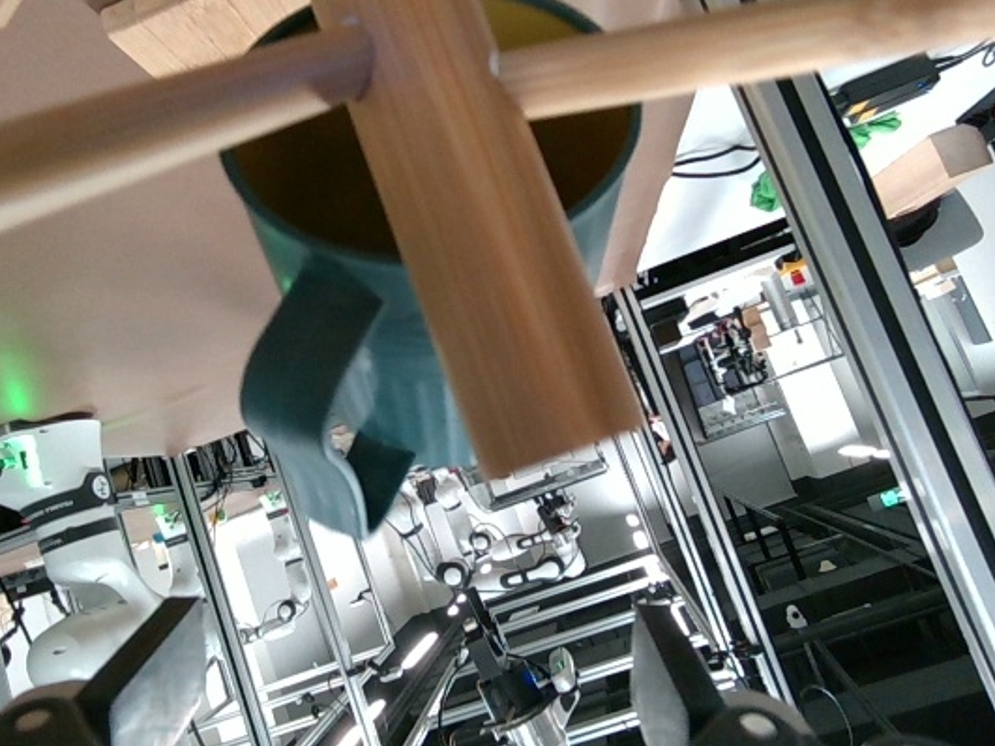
From the wrist cam's point of view, where is the cup at pixel <407, 342> relative to the gripper's aim, horizontally and vertically (meters)? Leave out the unit. Count right and up as positive.
Answer:
-0.001, 0.069
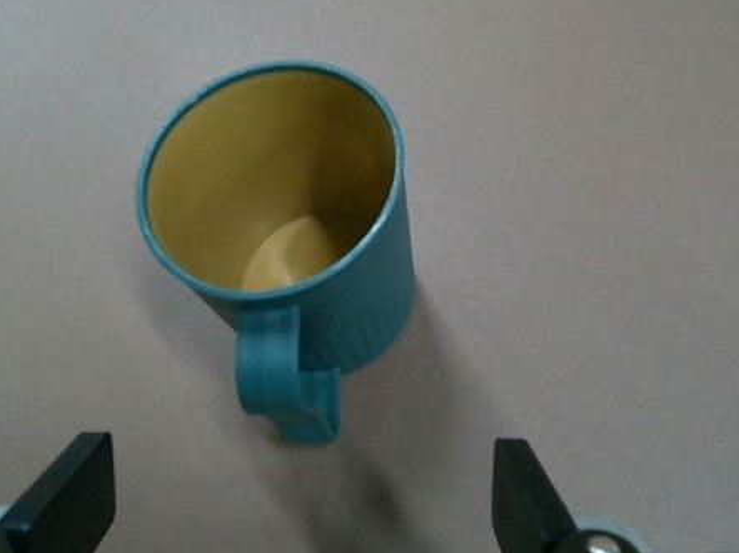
From the wrist cam's point of view, where is the cup at pixel <277, 230> relative to the gripper's aim, horizontally and vertically (meters)? Leave out the unit. Count right and up as positive.
Answer:
-0.019, 0.051
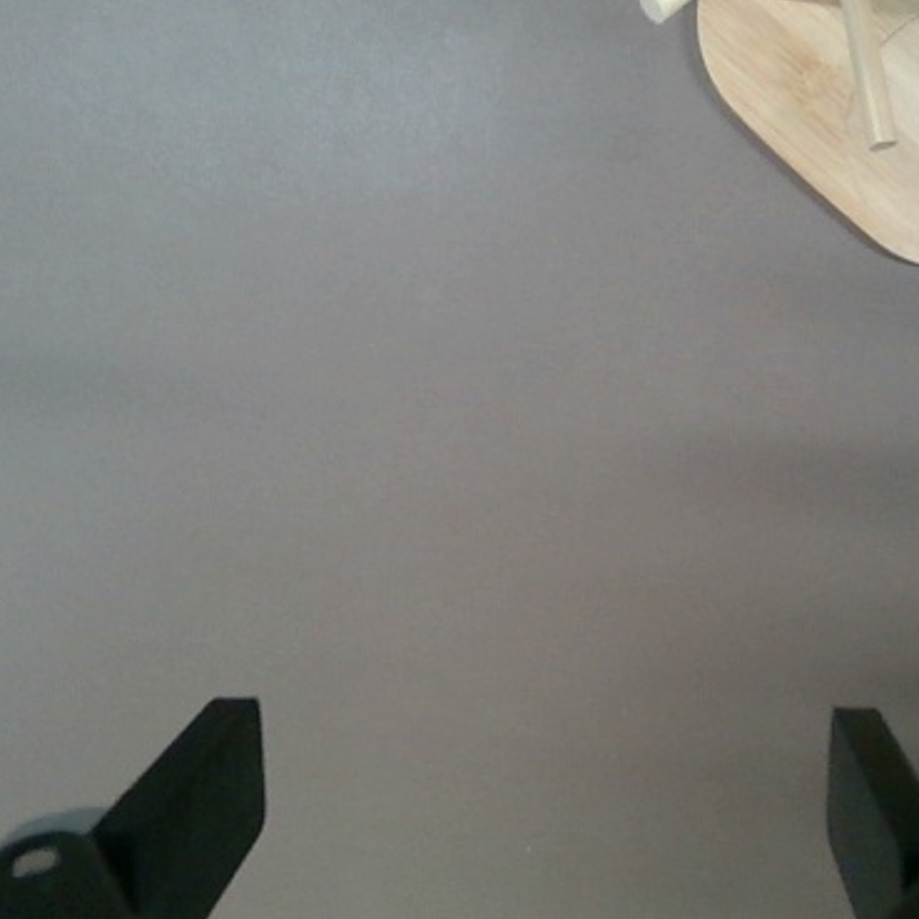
From the wrist cam's point of view, where is the rack at pixel <912, 95> relative to the gripper's aim, horizontally and vertically (meters)? Leave out the unit. Count right and up as positive.
Answer:
0.159, 0.181
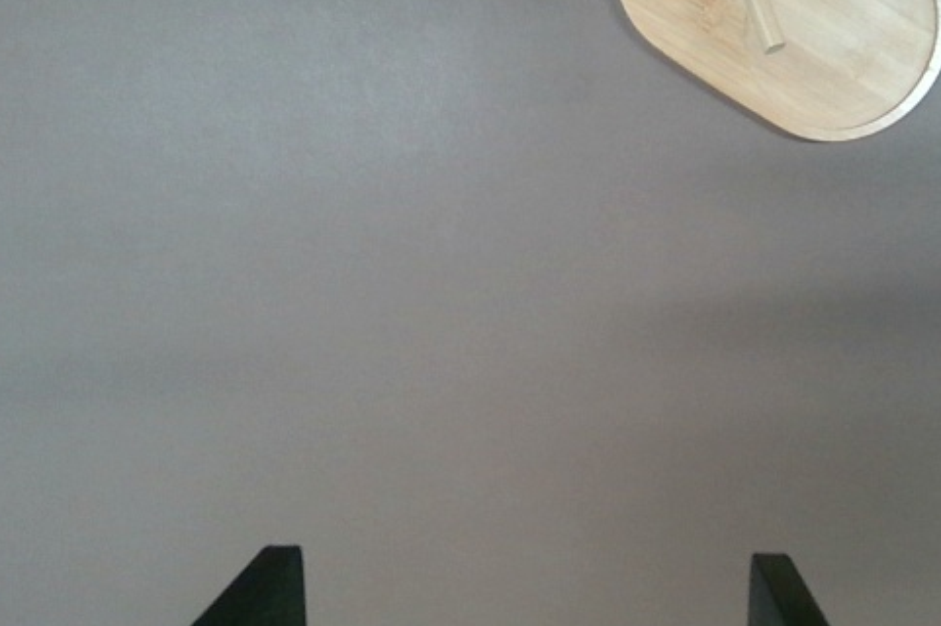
From the wrist cam's point of view, where is the rack at pixel <805, 4> relative to the gripper's aim, horizontally and vertically (meters)? Leave out the unit. Count right and up as positive.
Answer:
0.153, 0.223
